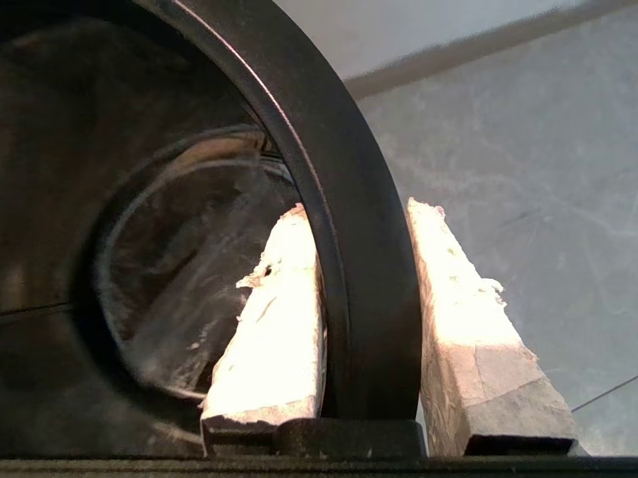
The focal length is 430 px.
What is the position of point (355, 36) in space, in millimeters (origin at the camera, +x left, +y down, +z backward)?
(-50, -271, -574)

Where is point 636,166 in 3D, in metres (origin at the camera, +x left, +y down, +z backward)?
(-0.580, -0.132, -0.767)

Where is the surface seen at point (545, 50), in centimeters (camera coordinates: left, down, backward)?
(-42.2, -35.1, -78.6)

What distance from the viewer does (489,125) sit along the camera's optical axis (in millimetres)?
746

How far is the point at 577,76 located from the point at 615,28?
0.14 metres

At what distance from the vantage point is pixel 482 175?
727mm

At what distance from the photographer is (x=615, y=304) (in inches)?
28.14

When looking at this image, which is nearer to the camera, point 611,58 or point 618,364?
point 618,364

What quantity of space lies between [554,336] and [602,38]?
578 millimetres

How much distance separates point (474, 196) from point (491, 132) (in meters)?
0.12

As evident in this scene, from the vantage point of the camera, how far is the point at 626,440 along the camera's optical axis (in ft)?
2.23

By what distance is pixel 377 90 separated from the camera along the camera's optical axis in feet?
2.36

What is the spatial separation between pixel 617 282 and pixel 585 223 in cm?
11.3

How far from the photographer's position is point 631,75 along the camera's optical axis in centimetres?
80.1

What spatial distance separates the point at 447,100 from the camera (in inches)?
29.30

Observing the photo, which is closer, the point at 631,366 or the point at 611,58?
the point at 631,366

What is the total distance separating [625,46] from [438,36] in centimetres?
44.0

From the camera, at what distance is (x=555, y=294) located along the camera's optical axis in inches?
27.77

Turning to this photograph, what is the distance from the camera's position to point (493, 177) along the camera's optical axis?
0.73 metres

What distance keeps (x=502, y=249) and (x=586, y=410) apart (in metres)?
0.29
